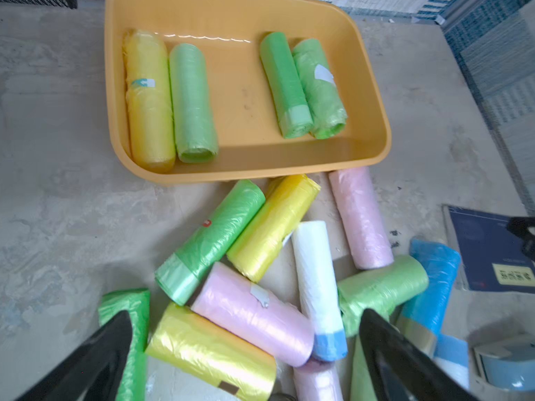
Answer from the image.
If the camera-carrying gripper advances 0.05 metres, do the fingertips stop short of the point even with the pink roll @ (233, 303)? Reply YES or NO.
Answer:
YES.
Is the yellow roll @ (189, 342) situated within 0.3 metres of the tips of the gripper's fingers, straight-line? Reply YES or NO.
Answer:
YES.
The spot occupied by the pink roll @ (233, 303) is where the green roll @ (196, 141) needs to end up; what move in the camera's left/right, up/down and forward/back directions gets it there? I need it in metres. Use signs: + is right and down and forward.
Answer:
(0.043, 0.154, -0.030)
